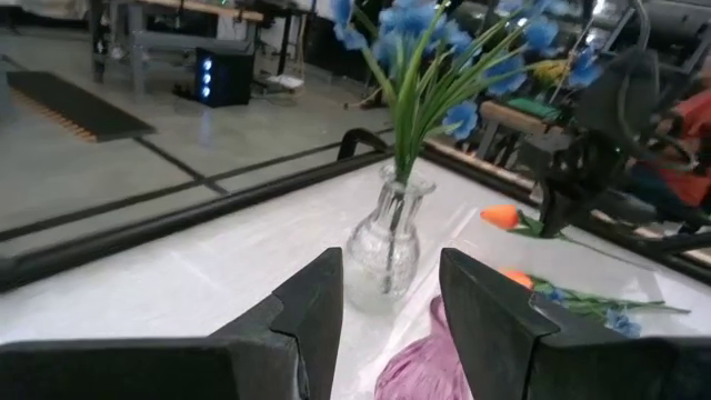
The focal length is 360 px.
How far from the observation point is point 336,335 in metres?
0.092

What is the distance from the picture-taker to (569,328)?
0.060 metres

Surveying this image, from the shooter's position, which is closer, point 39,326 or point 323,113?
point 39,326

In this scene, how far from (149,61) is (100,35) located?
17.67 inches

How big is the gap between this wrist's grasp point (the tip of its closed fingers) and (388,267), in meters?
0.216

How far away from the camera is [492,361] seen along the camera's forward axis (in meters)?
0.074

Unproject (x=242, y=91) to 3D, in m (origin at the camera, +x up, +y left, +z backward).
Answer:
(1.062, 1.106, -3.410)

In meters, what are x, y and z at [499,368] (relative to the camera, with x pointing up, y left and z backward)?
(-0.033, -0.028, -0.071)

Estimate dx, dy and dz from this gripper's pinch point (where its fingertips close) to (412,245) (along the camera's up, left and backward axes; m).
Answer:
(-0.019, -0.039, -0.221)

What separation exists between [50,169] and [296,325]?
2.351 meters

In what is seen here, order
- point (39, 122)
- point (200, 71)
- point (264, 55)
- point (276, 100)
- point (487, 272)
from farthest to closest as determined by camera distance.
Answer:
point (264, 55) → point (276, 100) → point (200, 71) → point (39, 122) → point (487, 272)

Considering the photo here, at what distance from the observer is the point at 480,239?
544 mm

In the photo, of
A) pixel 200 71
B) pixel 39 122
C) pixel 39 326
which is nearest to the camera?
pixel 39 326

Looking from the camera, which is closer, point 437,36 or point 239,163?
point 437,36

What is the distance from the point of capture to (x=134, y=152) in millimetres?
2183

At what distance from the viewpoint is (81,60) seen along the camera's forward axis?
132.95 inches

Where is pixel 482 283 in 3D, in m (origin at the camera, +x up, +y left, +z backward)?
(-0.018, -0.027, -0.080)

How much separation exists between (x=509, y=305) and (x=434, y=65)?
0.250 m

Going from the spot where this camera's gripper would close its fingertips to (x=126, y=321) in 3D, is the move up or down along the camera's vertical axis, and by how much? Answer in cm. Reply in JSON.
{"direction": "down", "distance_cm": 7.3}

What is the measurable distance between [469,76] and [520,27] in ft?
0.172

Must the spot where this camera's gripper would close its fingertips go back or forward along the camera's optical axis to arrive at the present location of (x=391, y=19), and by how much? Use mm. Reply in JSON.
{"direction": "forward", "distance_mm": 160}

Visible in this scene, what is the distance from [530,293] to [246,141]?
9.465 feet

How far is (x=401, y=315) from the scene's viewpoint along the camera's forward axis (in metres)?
0.360

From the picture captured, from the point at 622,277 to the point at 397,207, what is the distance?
459mm

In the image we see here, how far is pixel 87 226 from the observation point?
1534mm

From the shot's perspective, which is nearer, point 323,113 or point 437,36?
point 437,36

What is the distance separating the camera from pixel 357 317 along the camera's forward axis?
0.342 m
